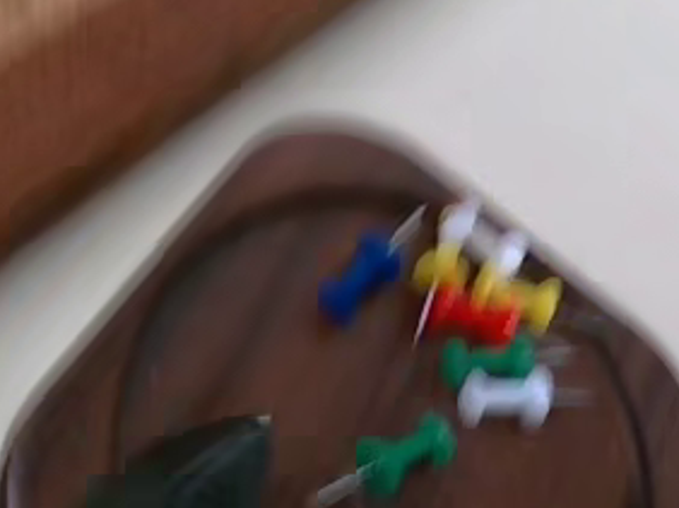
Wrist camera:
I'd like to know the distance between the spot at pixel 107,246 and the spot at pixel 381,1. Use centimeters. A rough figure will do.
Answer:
Approximately 8 cm
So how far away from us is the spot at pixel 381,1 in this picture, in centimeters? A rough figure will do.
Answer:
Approximately 18 cm
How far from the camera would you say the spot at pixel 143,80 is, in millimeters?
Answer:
Approximately 140 mm
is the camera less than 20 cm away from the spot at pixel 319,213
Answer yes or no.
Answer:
Yes
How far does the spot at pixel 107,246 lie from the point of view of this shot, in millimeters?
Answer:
Approximately 141 mm
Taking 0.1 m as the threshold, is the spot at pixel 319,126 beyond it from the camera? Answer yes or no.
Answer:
Yes
